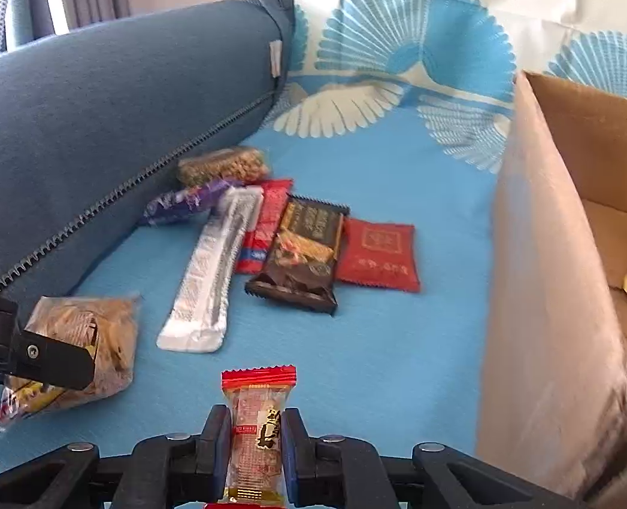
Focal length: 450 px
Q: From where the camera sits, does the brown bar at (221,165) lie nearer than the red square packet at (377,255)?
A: No.
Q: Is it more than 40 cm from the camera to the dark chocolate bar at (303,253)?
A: No.
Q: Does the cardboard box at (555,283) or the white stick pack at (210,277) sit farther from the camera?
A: The white stick pack.
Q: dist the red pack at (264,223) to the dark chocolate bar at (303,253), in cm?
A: 6.0 cm.
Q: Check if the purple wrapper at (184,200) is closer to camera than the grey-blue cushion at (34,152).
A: No.
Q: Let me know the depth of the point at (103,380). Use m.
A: 0.204 m.
